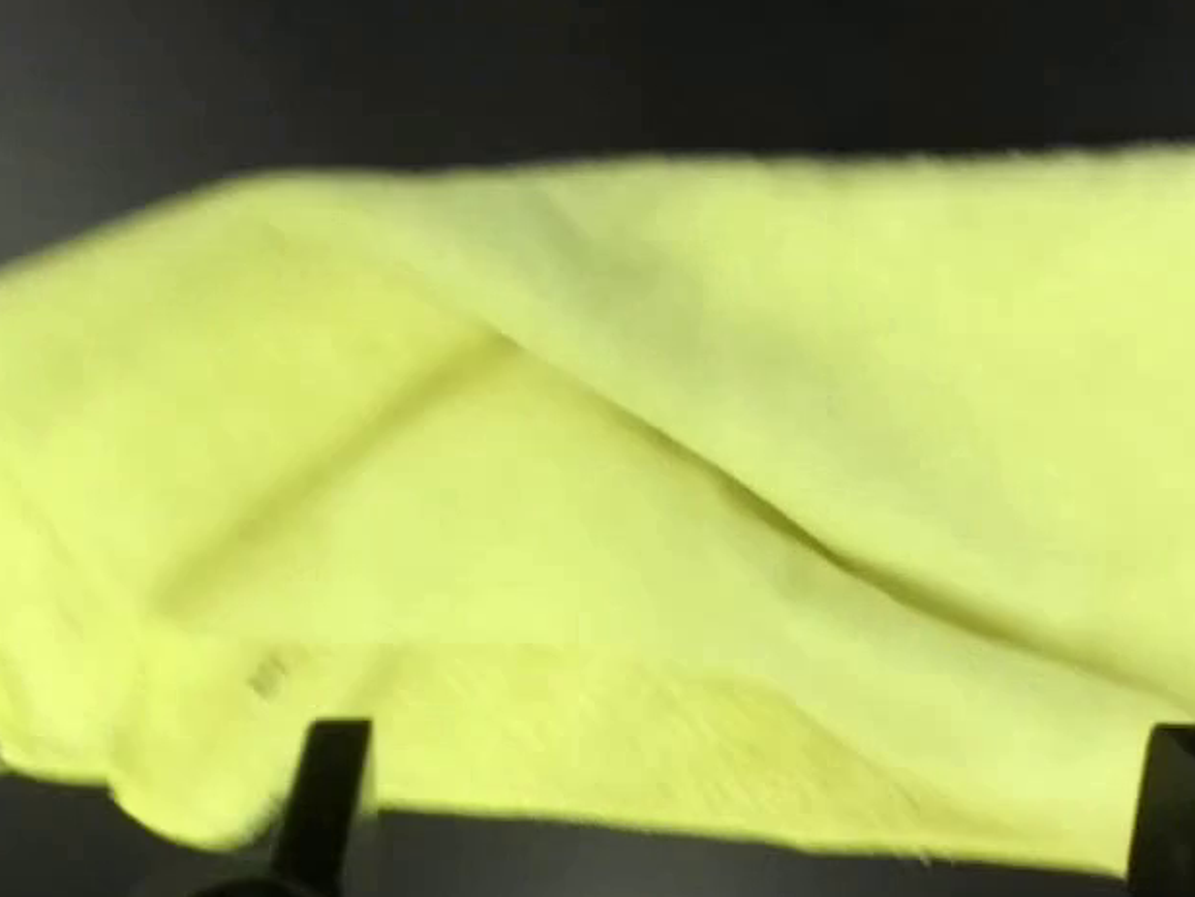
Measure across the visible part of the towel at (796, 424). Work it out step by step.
Physical size ≈ 15.6 cm
Edges: (796, 159), (796, 849)
Size in pixels = 849 − 159 = 690 px
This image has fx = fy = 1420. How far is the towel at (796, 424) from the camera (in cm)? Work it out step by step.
Distance from the camera = focal length × physical size / size in pixels = 1420 × 15.6 / 690 = 32.1 cm
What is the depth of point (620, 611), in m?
0.313
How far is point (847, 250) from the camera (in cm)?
29.3
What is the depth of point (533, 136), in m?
0.308
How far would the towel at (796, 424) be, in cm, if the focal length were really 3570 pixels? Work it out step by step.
Distance from the camera = focal length × physical size / size in pixels = 3570 × 15.6 / 690 = 80.7 cm
